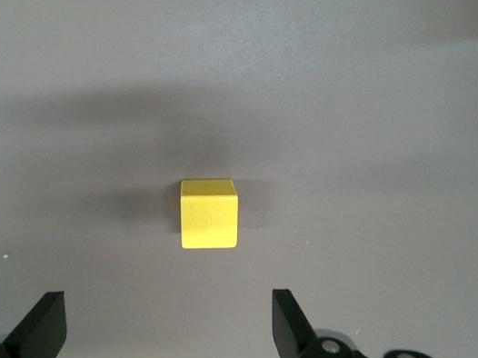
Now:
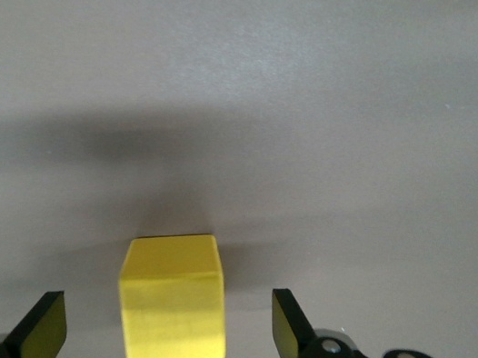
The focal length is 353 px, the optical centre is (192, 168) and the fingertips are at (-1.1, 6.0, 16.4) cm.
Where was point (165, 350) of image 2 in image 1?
[204, 238]
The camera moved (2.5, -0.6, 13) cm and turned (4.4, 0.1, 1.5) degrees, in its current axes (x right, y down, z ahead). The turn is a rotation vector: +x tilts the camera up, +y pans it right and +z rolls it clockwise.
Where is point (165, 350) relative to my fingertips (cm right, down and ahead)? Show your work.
In image 1: (204, 238)
Lens distortion: small
Without the rotation = (204, 238) rotated by (-4.4, -0.1, -1.5) degrees = (206, 266)
Disparity in y = 266 - 350 = -84 px
Pixels from centre = 266 - 168 = 98 px
Depth = (focal length * move down - pixels from centre * move ahead) / disparity = (353 * (-0.6) - 98 * 13) / (-84) = (-211.8 - 1274) / (-84) = -1485.8 / (-84) = 17.7 cm
Right of the camera = (x - centre x) * depth / focal length = (165 - 192) * 17.7 / 353 = -1.4 cm
Down from the camera = (y - centre y) * depth / focal length = (350 - 168) * 17.7 / 353 = 9.1 cm
Offset = (right, down, depth) - fingertips = (-1.4, 9.1, 17.7) - (-1.1, 6.0, 16.4) = (-0.3, 3.1, 1.3) cm
Between the fingers? no
